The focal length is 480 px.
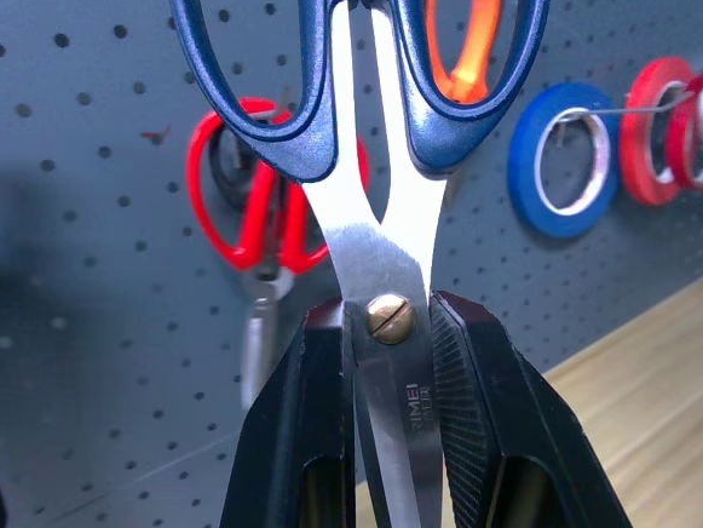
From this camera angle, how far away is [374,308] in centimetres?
9.4

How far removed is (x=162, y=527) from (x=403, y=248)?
1.007 feet

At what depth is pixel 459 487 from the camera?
0.076m

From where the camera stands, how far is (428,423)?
99 millimetres

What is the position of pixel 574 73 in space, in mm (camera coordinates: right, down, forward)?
(167, -143, 356)

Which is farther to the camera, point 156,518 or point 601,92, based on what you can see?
point 601,92

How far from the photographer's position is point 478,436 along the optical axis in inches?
2.62

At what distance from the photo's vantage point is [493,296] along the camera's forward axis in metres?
0.384

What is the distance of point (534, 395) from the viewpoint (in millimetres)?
70

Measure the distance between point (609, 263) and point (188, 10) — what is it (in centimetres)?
45.8

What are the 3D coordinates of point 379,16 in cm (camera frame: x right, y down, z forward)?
(0.5, -4.6, 8.9)

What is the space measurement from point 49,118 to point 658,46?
1.465 ft

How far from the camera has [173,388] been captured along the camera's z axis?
0.278 meters

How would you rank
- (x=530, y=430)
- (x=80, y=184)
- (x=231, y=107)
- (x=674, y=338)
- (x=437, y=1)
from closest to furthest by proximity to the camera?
(x=530, y=430) → (x=231, y=107) → (x=80, y=184) → (x=437, y=1) → (x=674, y=338)

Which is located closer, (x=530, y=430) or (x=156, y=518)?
(x=530, y=430)

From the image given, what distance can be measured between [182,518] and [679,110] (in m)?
0.478

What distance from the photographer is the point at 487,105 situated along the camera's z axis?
89mm

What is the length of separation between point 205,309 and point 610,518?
24.2 centimetres

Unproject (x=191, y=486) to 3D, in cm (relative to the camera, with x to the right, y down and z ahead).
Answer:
(-10.5, 14.6, 30.6)

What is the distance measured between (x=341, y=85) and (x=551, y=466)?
70mm

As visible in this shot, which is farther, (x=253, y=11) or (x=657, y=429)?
(x=657, y=429)

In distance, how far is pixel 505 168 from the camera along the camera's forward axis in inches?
13.59

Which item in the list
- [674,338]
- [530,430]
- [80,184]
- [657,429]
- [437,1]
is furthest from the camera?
[674,338]
